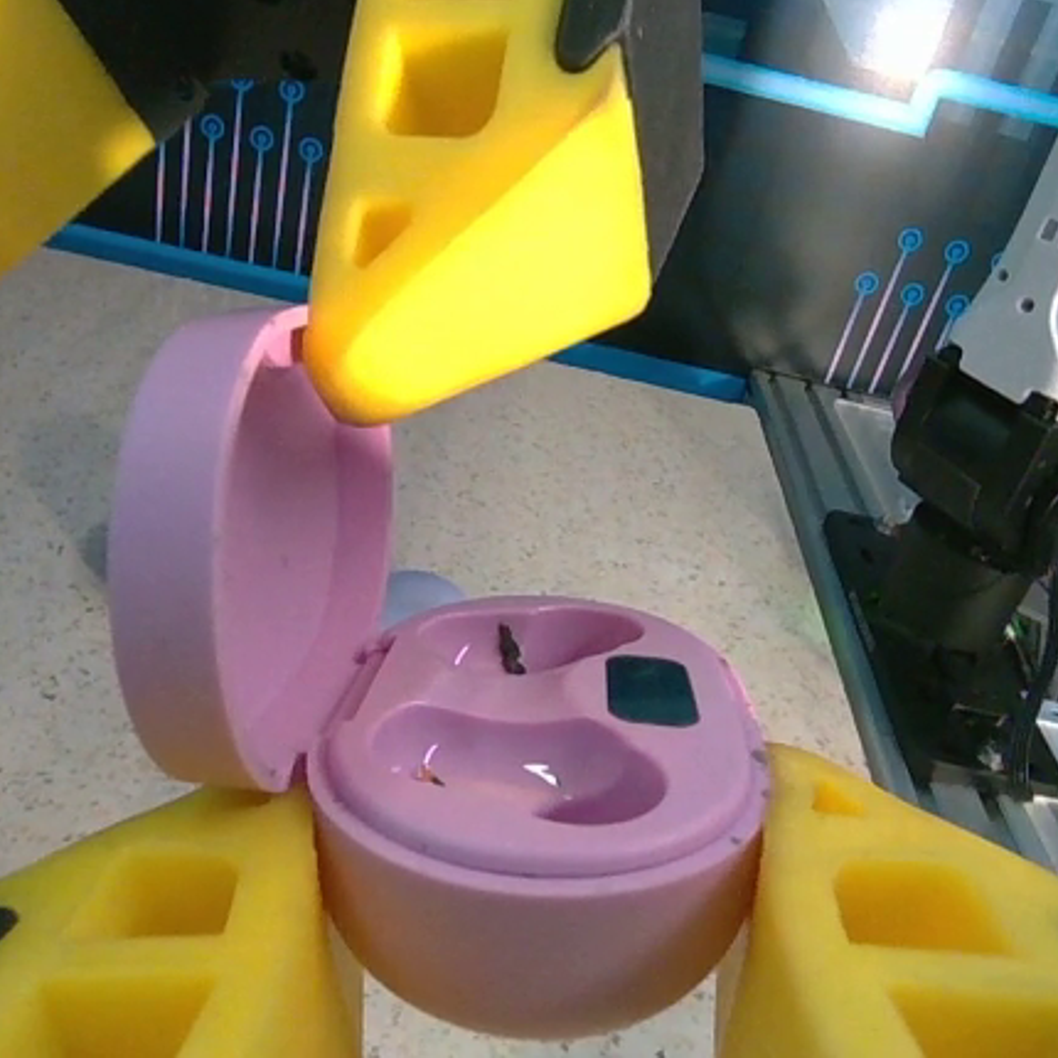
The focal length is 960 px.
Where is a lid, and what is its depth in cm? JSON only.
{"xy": [252, 503], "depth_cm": 8.0}
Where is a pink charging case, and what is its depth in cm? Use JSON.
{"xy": [537, 835], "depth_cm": 6.6}
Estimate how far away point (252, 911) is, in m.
0.06
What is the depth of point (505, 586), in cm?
45.4
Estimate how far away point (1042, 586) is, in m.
0.55
